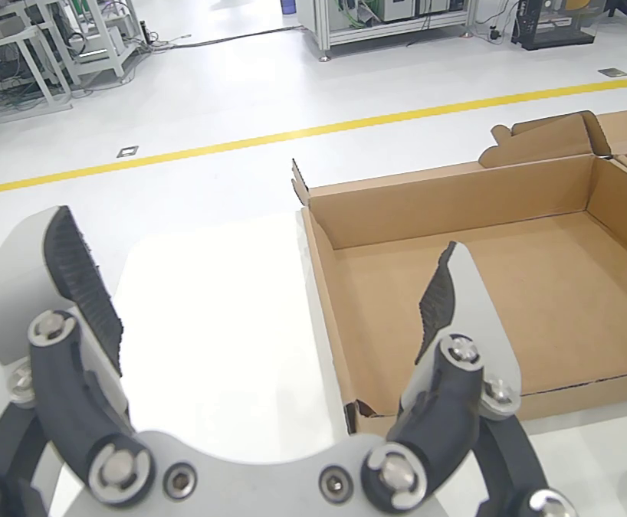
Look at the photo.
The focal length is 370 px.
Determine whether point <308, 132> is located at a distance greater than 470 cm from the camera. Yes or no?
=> No.
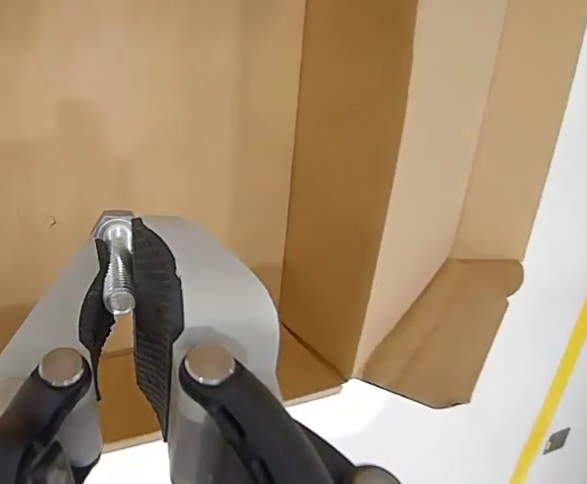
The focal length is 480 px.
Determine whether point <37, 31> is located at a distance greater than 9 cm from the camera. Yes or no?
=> Yes.
